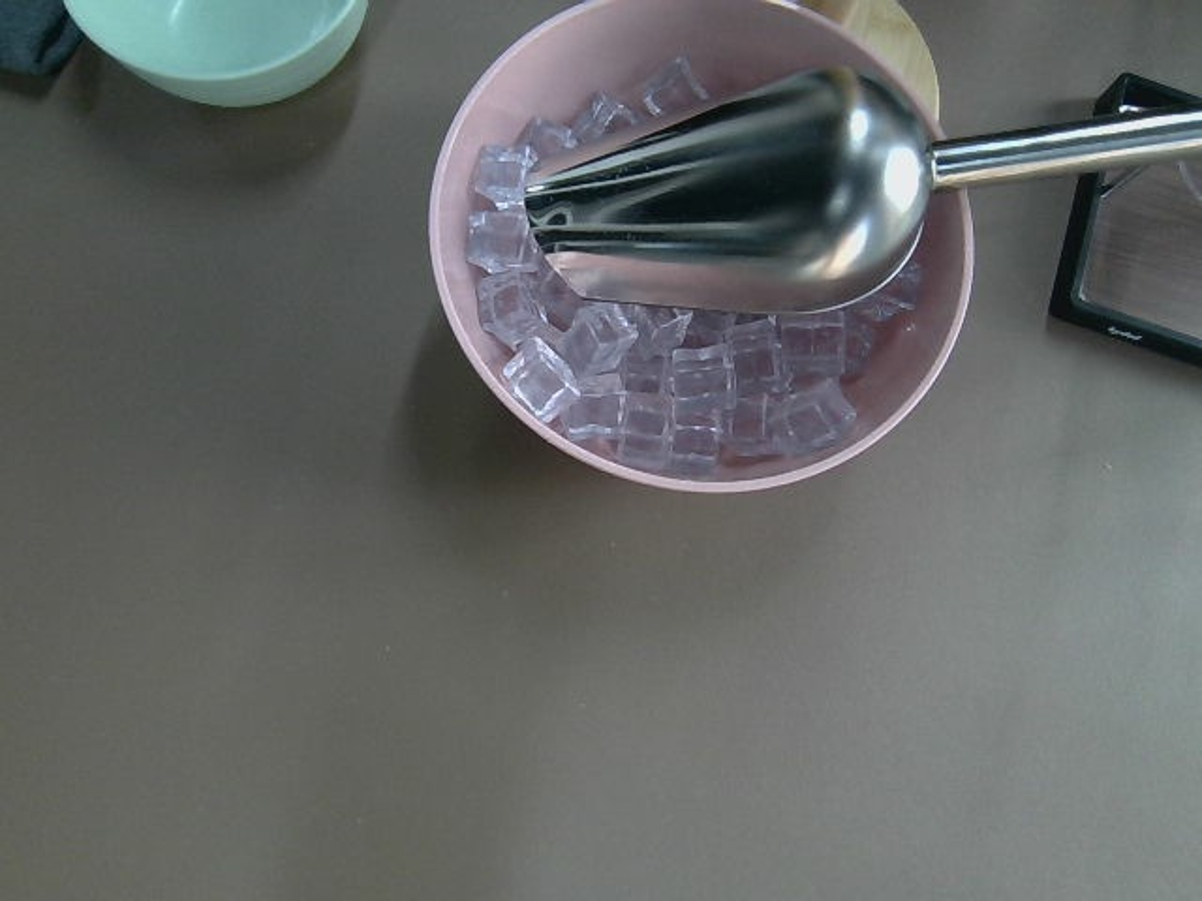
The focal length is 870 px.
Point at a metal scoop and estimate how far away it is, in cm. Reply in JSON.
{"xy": [774, 201], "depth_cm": 30.6}
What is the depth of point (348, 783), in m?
0.357
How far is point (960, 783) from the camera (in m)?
0.371
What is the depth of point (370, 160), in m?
0.413
